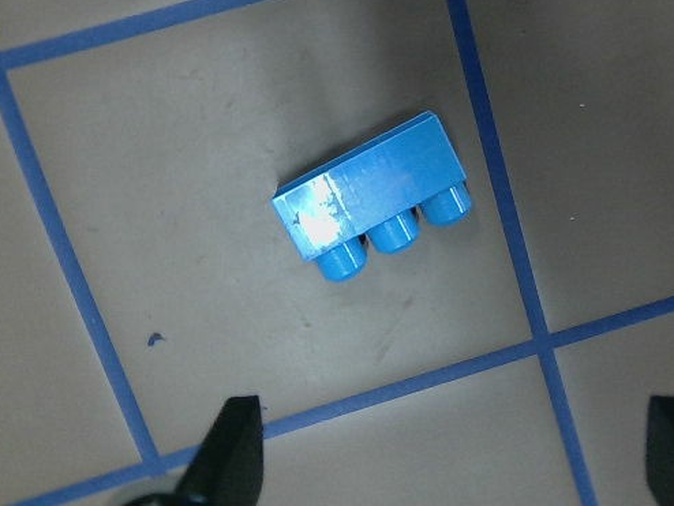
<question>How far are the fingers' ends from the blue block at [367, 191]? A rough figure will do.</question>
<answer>17 cm.</answer>
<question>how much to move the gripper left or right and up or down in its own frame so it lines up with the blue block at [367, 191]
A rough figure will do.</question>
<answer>3 cm to the left, then 3 cm up.</answer>
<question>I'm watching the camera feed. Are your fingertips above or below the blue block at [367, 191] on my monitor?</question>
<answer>Below.</answer>
